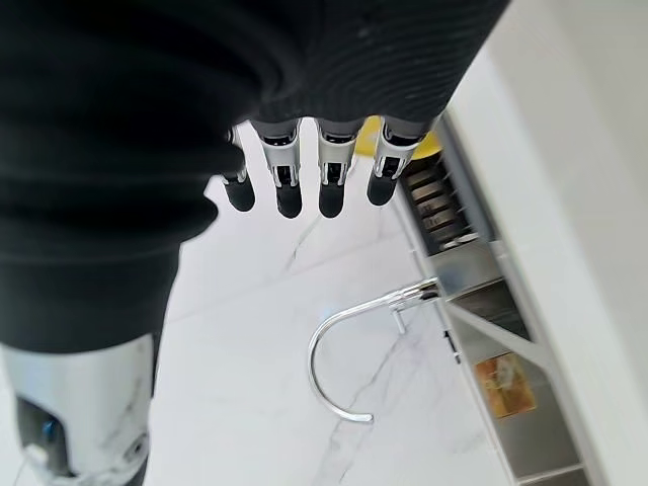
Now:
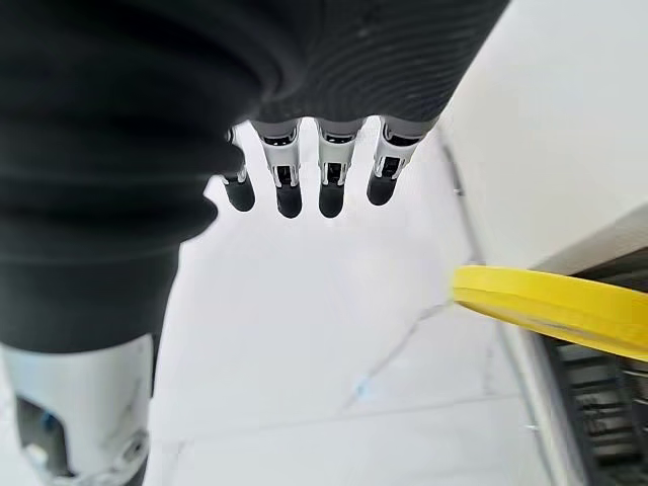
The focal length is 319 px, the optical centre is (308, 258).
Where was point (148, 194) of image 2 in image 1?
on the gripper
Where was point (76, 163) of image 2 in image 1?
on the gripper
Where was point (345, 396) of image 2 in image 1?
[294, 257]
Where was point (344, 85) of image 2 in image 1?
on the gripper
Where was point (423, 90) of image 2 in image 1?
on the gripper
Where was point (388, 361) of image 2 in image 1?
[322, 226]
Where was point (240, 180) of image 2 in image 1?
on the gripper
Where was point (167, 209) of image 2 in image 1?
on the gripper
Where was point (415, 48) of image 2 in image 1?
on the gripper
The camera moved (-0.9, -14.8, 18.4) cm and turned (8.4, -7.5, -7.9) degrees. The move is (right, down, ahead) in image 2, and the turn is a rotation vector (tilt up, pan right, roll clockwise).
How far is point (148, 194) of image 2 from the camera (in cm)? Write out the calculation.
Match in image 1: it moves with the camera, so can't triangulate
Estimated depth: about 5.1 cm
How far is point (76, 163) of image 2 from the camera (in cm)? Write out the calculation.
Match in image 1: it moves with the camera, so can't triangulate
Estimated depth: about 4.2 cm
